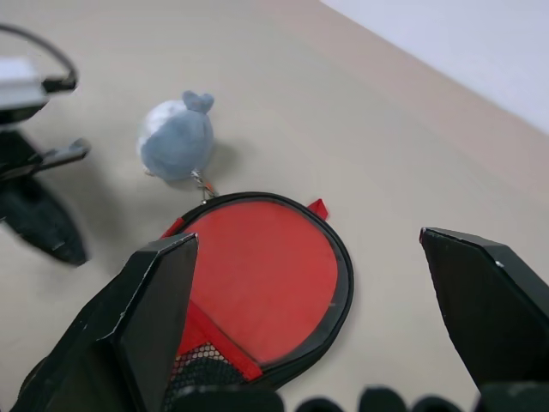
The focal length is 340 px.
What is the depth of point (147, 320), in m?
0.067
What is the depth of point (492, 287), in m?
0.071
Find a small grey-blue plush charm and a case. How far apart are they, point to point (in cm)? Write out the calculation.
Small grey-blue plush charm: pixel (176, 138), depth ≈ 30.2 cm
Case: pixel (258, 267), depth ≈ 29.4 cm
Gap across the image ≈ 13.5 cm
Depth gap = 30.2 - 29.4 = 0.8 cm
Total distance = √(gap across the image² + depth gap²) = √(13.5² + 0.8²) = 13.5 cm
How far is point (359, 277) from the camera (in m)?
0.314
